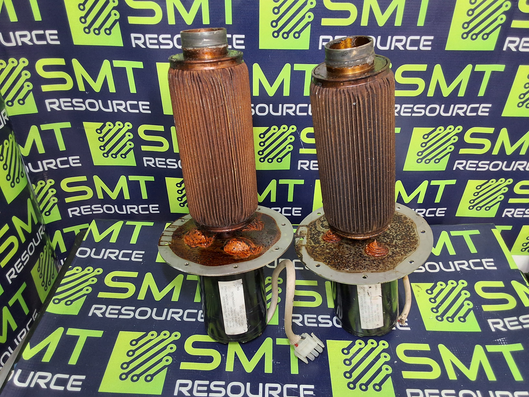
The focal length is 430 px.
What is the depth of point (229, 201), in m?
0.342
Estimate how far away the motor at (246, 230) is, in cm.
40.9
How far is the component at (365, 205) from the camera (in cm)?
40.4
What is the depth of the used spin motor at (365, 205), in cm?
40.4
